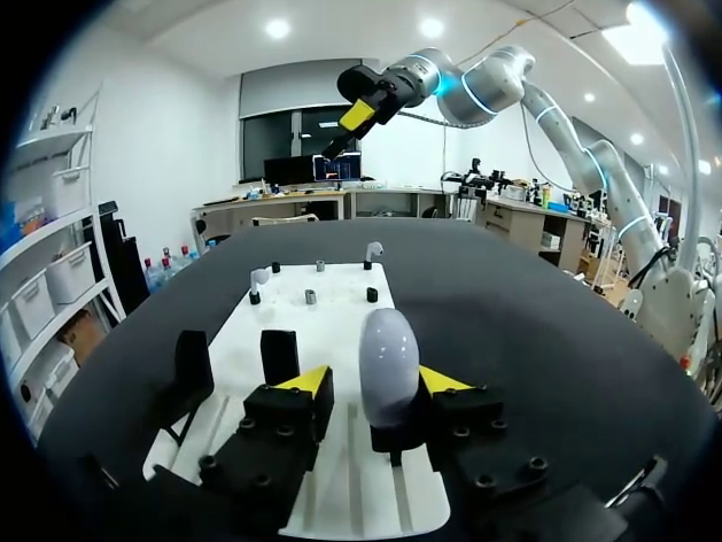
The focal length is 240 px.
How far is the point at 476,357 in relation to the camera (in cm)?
16.1

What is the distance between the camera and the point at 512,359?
15.3 centimetres

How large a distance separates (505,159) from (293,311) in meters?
3.004

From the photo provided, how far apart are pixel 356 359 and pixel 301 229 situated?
1.531ft

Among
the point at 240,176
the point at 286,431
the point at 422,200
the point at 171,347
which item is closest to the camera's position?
the point at 286,431

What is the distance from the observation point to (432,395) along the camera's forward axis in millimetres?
78

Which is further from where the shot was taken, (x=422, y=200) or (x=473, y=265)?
(x=422, y=200)

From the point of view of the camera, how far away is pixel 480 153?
7.468 ft

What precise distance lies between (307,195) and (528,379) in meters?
2.167

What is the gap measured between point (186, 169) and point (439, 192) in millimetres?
2636

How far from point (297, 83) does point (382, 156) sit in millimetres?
1429

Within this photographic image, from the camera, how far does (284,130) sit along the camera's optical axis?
8.070ft

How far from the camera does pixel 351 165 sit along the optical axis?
2.262 metres

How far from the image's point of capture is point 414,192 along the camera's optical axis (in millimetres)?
2206

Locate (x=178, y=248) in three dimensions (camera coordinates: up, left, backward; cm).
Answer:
(23.5, 182.8, -190.8)

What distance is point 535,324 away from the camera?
19.1 centimetres

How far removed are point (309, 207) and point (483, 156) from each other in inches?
79.36

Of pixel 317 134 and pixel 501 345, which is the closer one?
pixel 501 345

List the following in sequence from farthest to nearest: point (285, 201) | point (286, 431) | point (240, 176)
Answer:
point (240, 176) > point (285, 201) > point (286, 431)

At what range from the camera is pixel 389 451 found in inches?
3.03

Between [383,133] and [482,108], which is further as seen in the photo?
[383,133]

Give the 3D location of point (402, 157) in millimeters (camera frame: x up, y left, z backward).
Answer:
(1229, -436, -2394)

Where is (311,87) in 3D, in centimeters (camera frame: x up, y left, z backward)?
(213.8, 60.1, -218.8)
